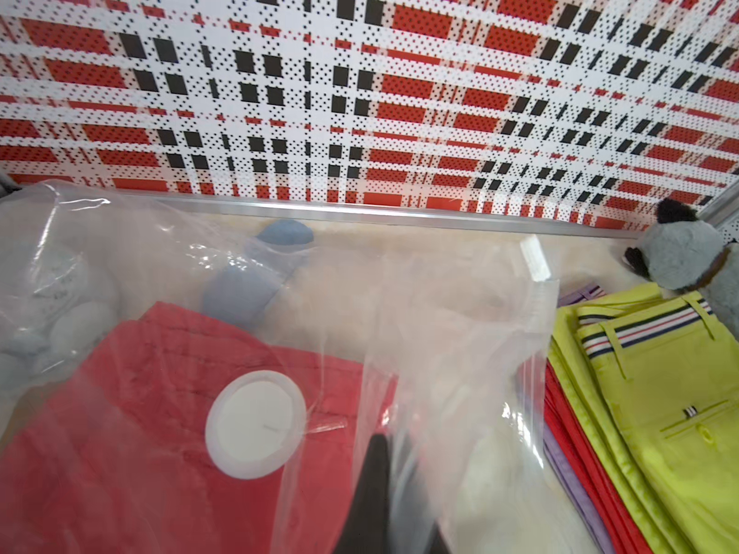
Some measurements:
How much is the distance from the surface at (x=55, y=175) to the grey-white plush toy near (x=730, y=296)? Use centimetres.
About 96.4 cm apart.
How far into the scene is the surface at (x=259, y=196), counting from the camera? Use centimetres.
About 50.4 cm from the camera.
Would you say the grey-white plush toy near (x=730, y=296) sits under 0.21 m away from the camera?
no
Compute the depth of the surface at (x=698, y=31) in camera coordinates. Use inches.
Depth: 14.3 in.
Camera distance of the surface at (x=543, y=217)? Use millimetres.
The camera is 591 mm from the surface at (x=543, y=217).
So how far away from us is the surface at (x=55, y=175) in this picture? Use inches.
That's 17.3 in.
